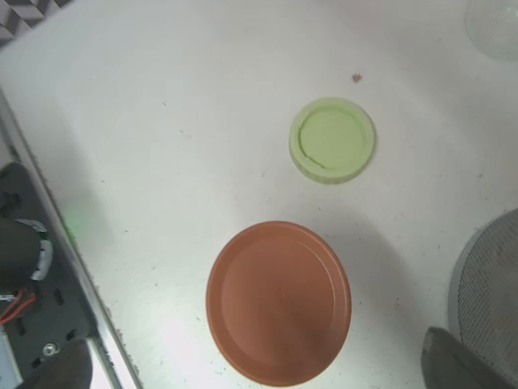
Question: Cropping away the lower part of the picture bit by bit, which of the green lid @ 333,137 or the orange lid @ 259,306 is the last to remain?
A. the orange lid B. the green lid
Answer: B. the green lid

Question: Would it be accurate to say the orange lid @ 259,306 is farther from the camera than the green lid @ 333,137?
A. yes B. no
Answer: B. no

